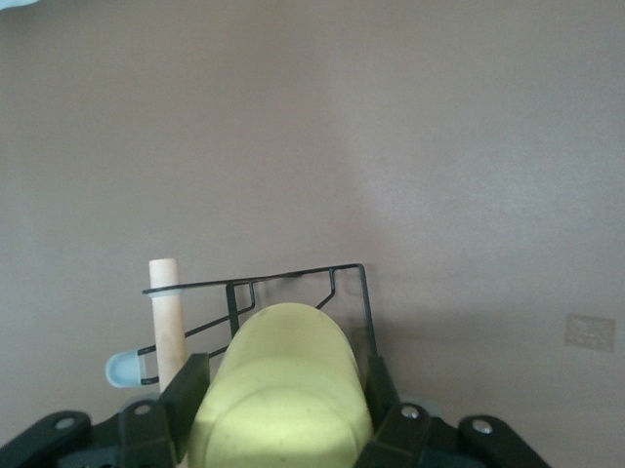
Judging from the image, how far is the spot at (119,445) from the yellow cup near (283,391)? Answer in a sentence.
In the real scene, the spot at (119,445) and the yellow cup near (283,391) are separated by 1.8 inches, point to point.
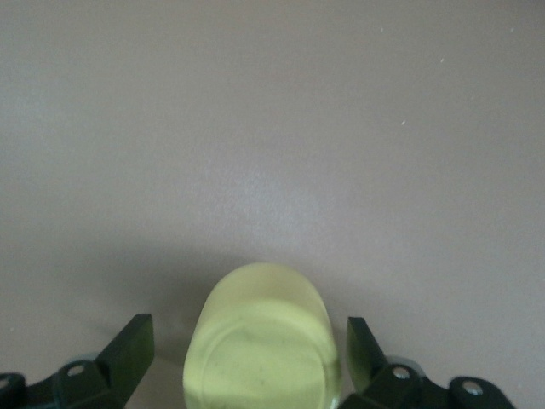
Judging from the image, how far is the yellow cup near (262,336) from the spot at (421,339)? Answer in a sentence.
In the real scene, the yellow cup near (262,336) and the spot at (421,339) are separated by 5.0 inches, point to point.
